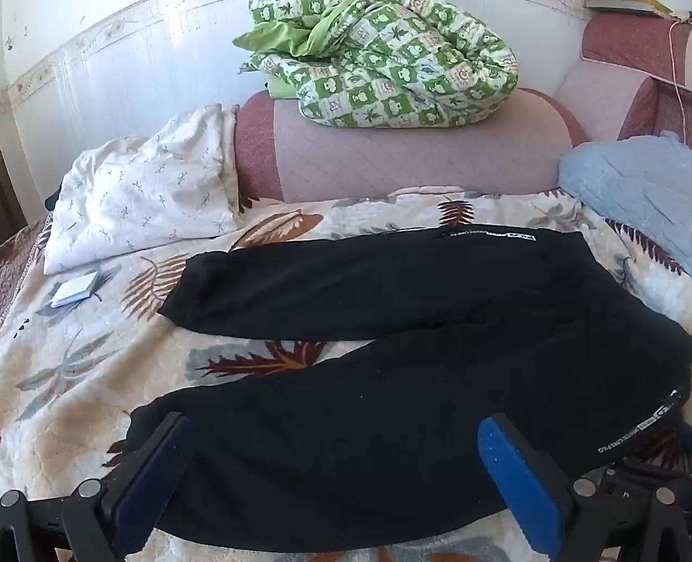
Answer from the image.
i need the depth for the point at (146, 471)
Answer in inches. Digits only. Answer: 2.6
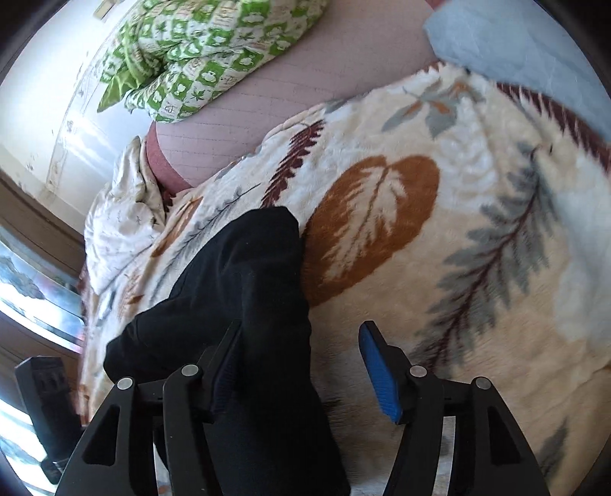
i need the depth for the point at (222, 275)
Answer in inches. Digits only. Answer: 6.0
